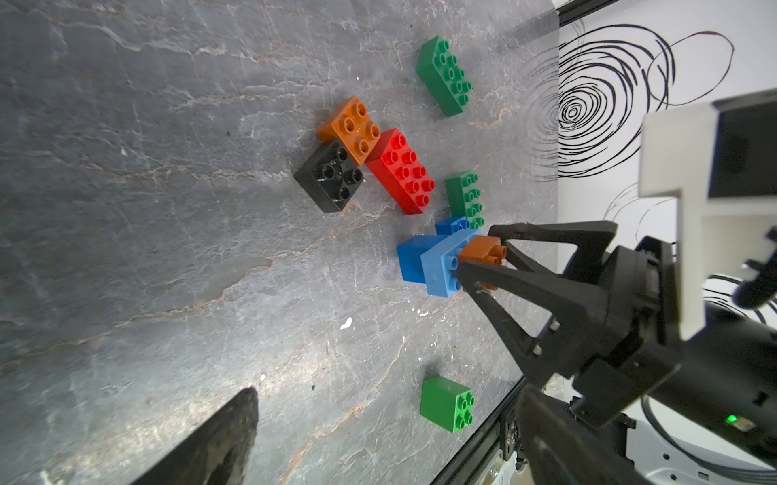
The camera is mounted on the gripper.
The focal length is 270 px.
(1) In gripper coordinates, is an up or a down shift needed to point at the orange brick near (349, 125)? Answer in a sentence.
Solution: To aim directly at the orange brick near (349, 125), the end effector must shift, in its own frame, up.
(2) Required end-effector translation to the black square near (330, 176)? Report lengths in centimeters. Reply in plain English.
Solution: To get to the black square near (330, 176): 3.4 centimeters left, 4.8 centimeters up and 10.5 centimeters forward.
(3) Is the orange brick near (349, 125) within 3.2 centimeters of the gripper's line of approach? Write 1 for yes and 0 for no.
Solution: 0
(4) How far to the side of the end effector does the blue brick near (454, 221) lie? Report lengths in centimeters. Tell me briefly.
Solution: Maybe 7.1 centimeters right.
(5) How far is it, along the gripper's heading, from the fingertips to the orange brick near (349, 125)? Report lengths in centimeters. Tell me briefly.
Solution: Approximately 13.1 centimeters.
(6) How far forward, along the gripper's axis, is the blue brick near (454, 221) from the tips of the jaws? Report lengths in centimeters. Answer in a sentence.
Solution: The blue brick near (454, 221) is 19.7 centimeters ahead.
